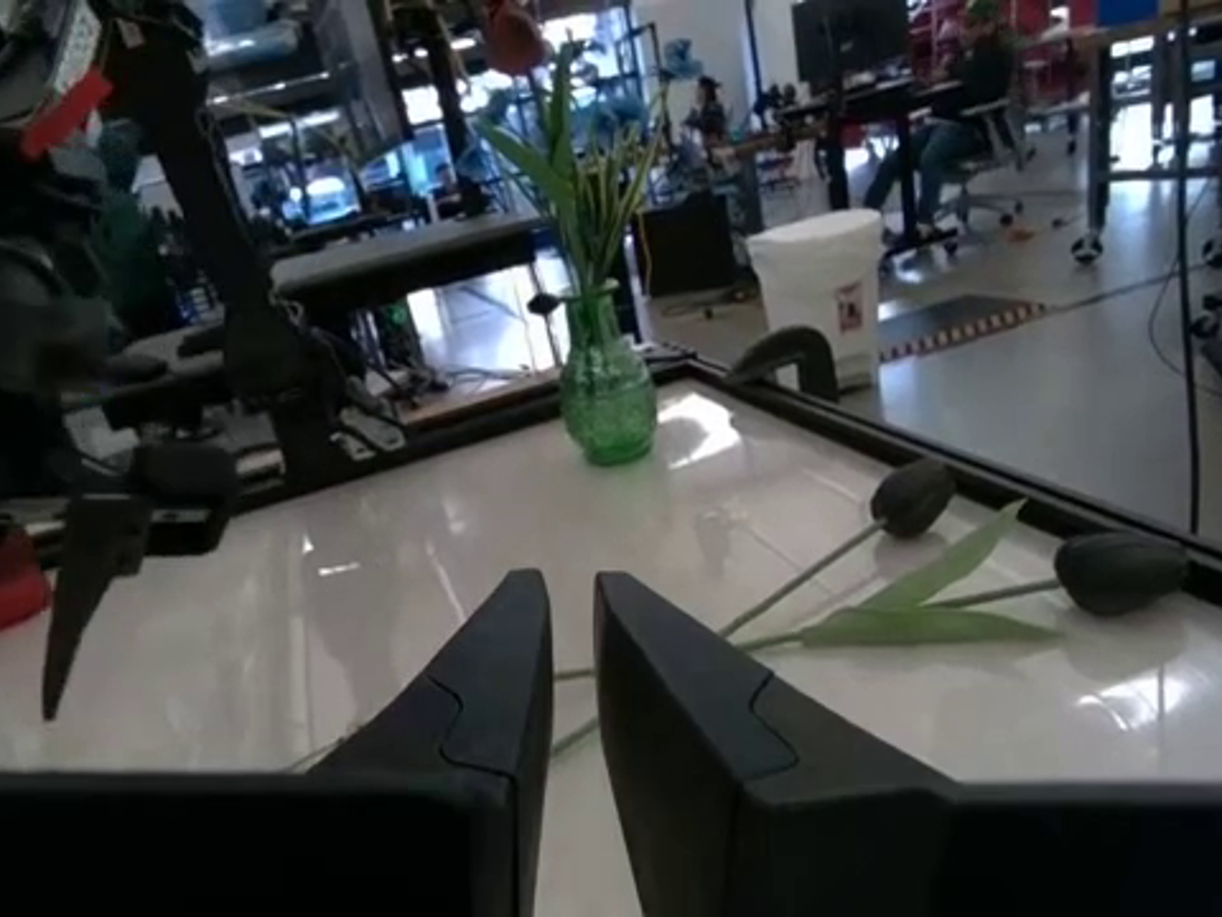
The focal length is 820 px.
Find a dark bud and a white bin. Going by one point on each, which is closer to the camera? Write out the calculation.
Dark bud: pixel (1118, 569), depth ≈ 34.5 cm
White bin: pixel (813, 255), depth ≈ 293.9 cm
Comparison: 34.5 < 293.9
Closer to the camera: dark bud
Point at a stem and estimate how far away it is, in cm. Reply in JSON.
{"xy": [803, 576], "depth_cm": 42.8}
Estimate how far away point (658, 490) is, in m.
0.577
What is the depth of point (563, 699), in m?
0.382
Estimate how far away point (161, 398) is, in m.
1.187
